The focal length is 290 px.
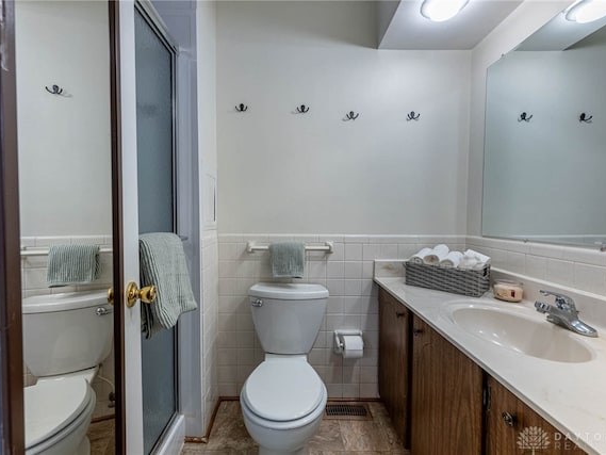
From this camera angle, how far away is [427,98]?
181 cm

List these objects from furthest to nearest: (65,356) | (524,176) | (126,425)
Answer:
(524,176)
(126,425)
(65,356)

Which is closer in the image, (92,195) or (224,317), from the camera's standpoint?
(92,195)

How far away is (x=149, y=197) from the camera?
1173 millimetres

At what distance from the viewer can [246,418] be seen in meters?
1.18

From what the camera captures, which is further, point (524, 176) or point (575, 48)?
point (524, 176)

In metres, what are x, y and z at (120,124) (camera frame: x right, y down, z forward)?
(-0.48, -0.27, 0.76)

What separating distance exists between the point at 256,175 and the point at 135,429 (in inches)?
52.2

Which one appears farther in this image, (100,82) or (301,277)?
(301,277)

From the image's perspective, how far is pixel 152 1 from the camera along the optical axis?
1.35m

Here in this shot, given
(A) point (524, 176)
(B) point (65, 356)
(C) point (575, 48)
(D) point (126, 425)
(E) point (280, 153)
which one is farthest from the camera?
(E) point (280, 153)

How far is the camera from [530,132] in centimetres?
143

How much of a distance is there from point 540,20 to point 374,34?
0.81 metres

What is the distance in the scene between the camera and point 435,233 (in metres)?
1.85

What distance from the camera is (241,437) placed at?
153 centimetres

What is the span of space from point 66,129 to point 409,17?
1606 mm

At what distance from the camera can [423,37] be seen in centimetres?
166

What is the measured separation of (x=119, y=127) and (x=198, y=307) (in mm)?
939

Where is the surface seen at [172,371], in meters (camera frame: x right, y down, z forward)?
(-0.65, 0.71, 1.42)

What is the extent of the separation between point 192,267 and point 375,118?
136cm

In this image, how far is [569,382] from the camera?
698 millimetres

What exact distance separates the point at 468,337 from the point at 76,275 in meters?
1.11

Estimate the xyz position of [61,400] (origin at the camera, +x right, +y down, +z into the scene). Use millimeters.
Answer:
(-506, 361, 600)
